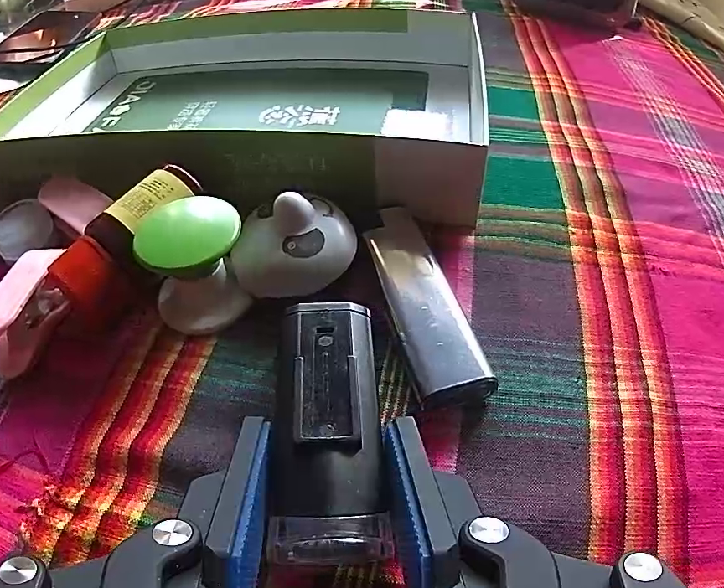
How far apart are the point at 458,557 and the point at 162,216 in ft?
0.422

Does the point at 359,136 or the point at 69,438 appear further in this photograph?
the point at 359,136

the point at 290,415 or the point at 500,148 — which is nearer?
the point at 290,415

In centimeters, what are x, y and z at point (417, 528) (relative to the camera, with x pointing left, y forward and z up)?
(-1.0, 7.9, -3.9)

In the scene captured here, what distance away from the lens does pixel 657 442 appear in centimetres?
12.6

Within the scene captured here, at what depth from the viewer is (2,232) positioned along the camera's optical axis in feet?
0.569

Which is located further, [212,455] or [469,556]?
[212,455]

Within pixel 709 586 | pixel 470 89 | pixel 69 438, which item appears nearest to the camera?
pixel 709 586

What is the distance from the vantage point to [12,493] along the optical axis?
11.8 centimetres

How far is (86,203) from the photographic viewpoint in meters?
0.174

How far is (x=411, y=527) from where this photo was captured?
3.23 inches

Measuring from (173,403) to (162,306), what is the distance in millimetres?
37

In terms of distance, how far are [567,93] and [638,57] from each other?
126 mm

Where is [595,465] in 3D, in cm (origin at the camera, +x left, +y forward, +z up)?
(-6.4, 12.4, -4.6)

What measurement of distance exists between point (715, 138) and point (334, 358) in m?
0.270

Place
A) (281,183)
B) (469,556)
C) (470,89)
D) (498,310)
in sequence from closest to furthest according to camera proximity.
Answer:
(469,556), (498,310), (281,183), (470,89)

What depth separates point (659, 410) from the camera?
133 mm

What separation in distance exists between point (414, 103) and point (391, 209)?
9.8 cm

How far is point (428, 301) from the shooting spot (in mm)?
151

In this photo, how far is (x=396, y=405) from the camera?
0.458 feet

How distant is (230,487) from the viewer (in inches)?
3.44

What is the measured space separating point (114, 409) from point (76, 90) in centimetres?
23.8

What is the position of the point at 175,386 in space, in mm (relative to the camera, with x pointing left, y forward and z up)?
(55, 145, -28)
